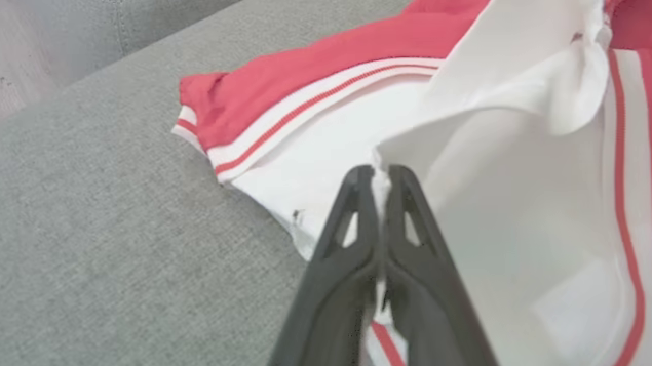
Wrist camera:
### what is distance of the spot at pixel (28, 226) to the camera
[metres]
Roughly 0.210 metres from the viewpoint.

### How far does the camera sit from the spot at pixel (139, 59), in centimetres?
About 29.9 centimetres.

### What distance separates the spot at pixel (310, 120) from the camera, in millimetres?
I'd say 178 millimetres.

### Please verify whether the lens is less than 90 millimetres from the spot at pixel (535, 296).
no

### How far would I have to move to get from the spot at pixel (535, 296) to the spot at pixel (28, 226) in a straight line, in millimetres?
Around 190 millimetres.

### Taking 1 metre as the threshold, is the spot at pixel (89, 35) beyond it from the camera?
no

